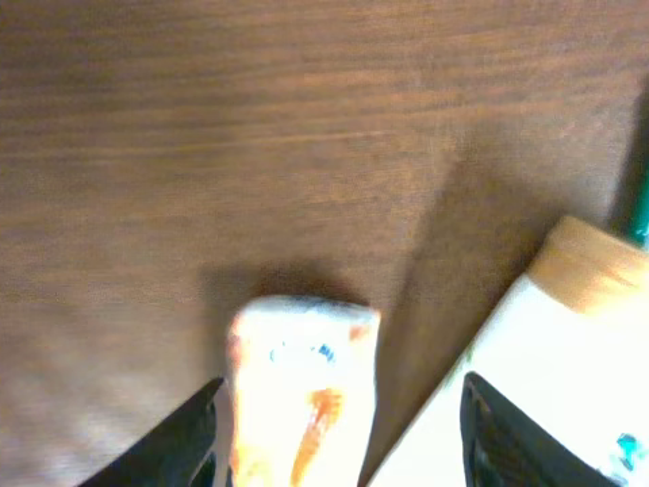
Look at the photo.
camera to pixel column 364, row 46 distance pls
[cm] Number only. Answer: 16.3
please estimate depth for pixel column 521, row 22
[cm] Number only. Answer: 15.7
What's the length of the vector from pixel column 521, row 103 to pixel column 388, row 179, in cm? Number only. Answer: 5.8
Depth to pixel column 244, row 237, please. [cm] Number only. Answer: 18.3
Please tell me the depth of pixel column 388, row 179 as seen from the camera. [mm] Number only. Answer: 173
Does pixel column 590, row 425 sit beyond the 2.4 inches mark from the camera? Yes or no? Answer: Yes.
